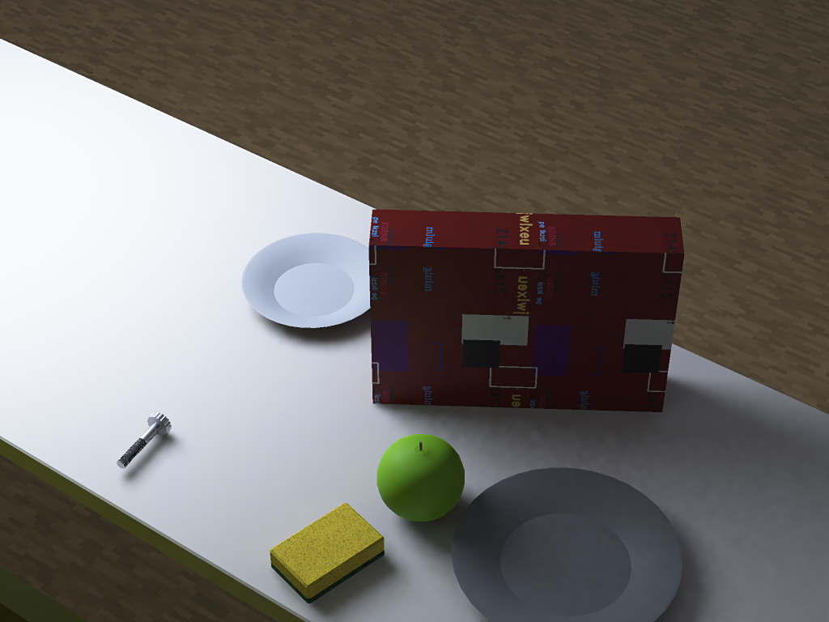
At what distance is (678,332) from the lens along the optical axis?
291.4 centimetres

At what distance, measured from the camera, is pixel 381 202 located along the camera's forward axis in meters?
3.182

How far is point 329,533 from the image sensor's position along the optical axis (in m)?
1.529

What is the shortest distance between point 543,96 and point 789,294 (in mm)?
729

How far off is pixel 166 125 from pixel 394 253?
0.585m

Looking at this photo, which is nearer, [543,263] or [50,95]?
[543,263]

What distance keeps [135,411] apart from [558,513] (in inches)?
17.13

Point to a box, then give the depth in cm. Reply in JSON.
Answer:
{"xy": [523, 308], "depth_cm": 158.9}

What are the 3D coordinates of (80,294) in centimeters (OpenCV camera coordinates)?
(-35.9, -1.8, 180.8)

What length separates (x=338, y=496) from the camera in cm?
159.4

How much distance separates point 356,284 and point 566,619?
48.8cm

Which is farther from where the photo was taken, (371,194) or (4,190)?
(371,194)

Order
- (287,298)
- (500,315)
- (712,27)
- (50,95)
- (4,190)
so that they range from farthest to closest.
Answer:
(712,27) → (50,95) → (4,190) → (287,298) → (500,315)

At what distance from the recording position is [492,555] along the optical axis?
5.029 feet

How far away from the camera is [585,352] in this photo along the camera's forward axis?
5.329 feet

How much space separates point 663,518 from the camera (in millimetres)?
1550

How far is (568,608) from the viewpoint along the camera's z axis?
58.71 inches

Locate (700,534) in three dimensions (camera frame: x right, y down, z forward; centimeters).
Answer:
(26.6, 20.8, 155.9)
